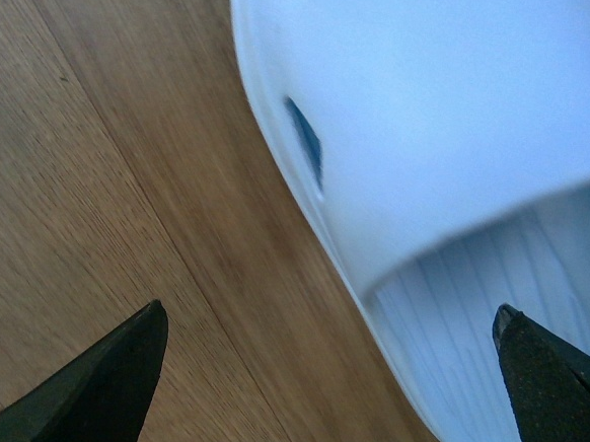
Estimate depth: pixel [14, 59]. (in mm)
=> About 136 mm.
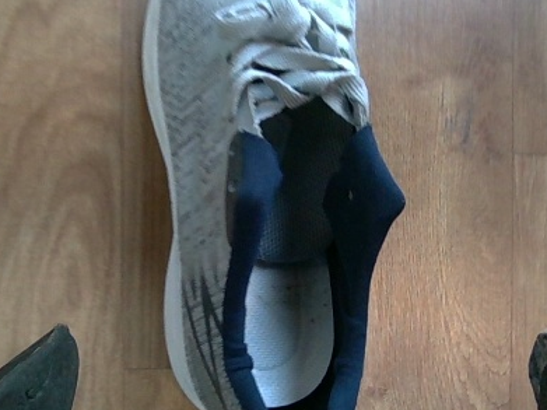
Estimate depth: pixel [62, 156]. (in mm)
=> About 271 mm.
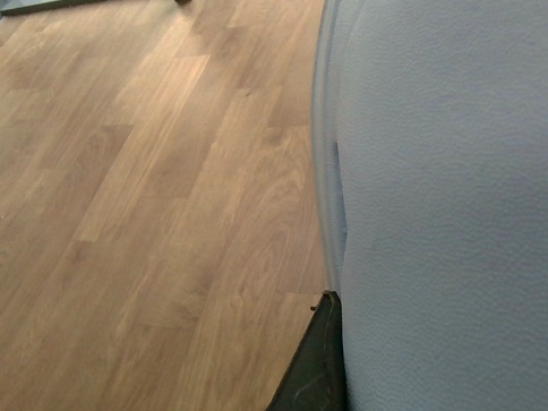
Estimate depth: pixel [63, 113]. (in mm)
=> About 1213 mm.
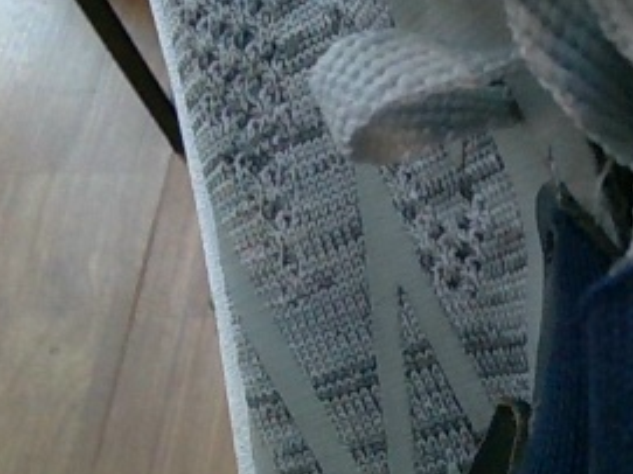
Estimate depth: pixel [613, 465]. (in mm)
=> About 61 mm.
